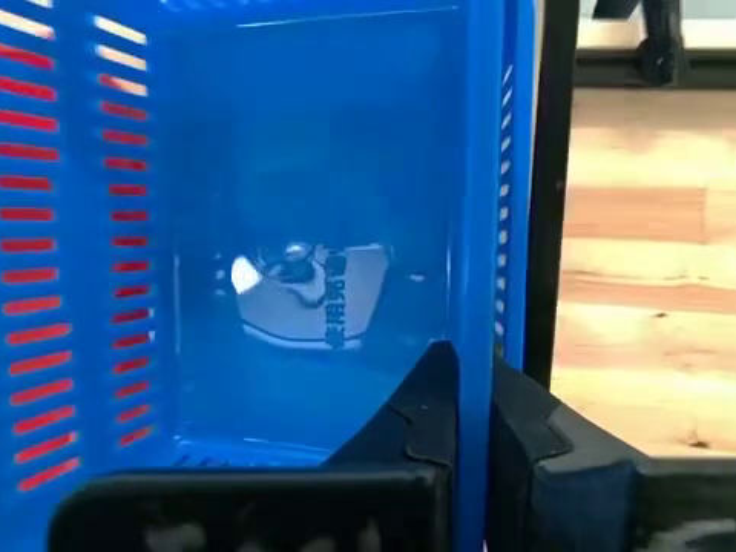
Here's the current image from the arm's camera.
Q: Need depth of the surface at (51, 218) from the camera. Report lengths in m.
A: ~0.176 m
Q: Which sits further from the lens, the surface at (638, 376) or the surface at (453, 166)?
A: The surface at (638, 376)
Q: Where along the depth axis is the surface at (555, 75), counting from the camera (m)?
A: ~0.159 m
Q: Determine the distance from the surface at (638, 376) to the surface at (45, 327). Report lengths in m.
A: ~0.325 m
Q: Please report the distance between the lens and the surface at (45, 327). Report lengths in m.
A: ~0.173 m
